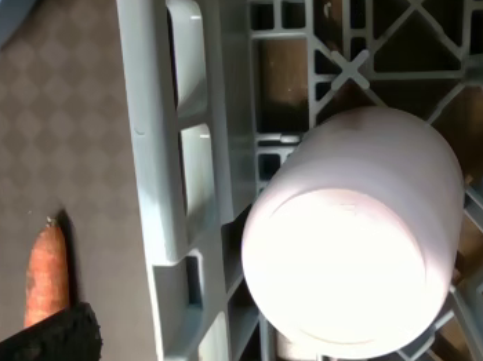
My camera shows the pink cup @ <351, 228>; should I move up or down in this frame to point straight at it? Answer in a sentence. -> The gripper should go up.
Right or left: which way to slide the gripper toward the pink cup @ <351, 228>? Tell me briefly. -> Going by the photo, right.
